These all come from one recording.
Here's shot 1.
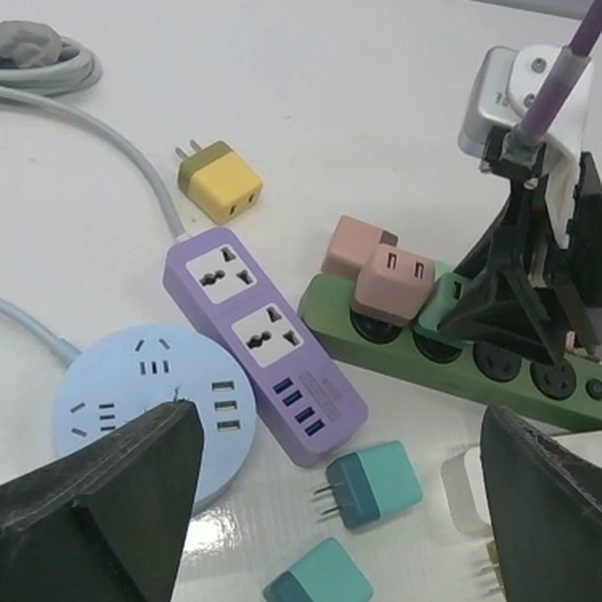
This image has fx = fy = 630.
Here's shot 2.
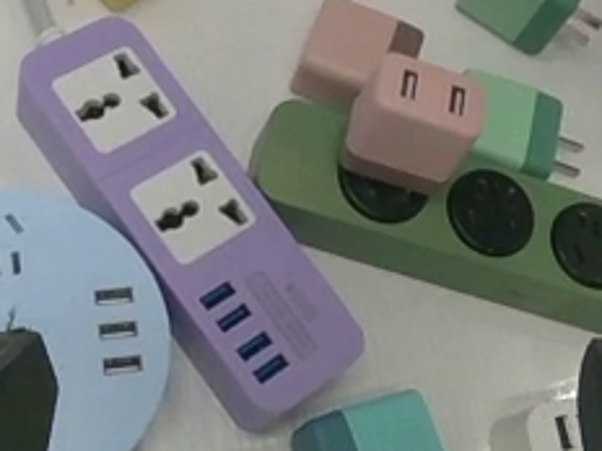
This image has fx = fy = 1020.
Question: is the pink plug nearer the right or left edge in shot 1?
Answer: right

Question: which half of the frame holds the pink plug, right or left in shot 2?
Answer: right

